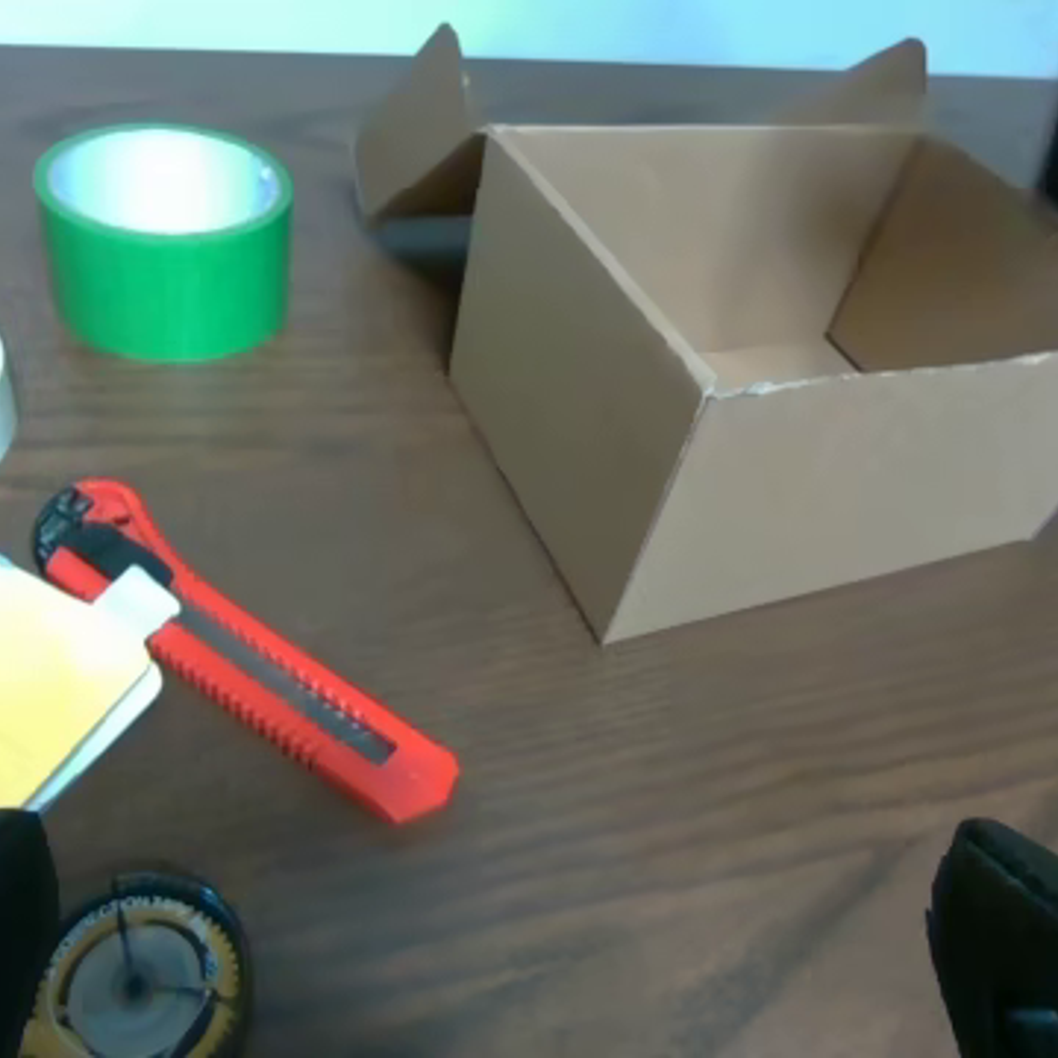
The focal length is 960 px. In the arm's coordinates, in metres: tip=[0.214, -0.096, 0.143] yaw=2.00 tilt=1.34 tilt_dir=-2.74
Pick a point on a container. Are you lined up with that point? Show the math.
Container: at (833, 442)
Going straight down, the gripper lands: below the image
Error right in the image ≈ 0.106 m
Error up in the image ≈ 0.174 m
Image right, in the arm's axes = (cos(yaw), sin(yaw)) = (cos(2.00), sin(2.00)) = (-0.416, 0.909)
Image up, in the arm's axes = (-sin(yaw), cos(yaw)) = (-0.909, -0.416)
Move = error right × image right + error up × image up = 0.106 × (-0.416, 0.909) + 0.174 × (-0.909, -0.416) = (-0.202, 0.024) m
New position = tip + move = (0.214, -0.096) + (-0.202, 0.024) = (0.012, -0.072) m
Distance to move = √((-0.202)² + 0.024²) = 0.203 m
Lined up (within 0.02 m)? 0.203 ≥ 0.02, so no
